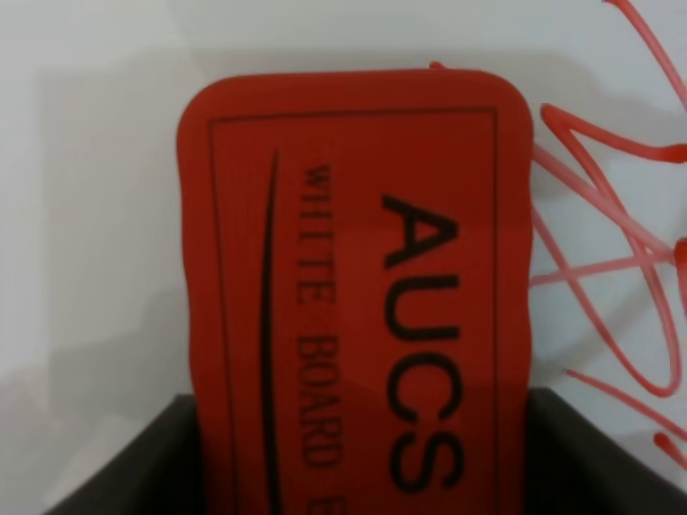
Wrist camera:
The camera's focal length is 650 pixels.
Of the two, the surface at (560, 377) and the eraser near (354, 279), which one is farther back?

The surface at (560, 377)

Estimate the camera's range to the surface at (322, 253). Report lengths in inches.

About 3.7 inches

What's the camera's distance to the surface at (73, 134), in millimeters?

About 119 millimeters

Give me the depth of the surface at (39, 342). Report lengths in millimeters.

About 126 millimeters

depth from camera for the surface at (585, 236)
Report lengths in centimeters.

About 13.4 centimeters

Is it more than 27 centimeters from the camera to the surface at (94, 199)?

No

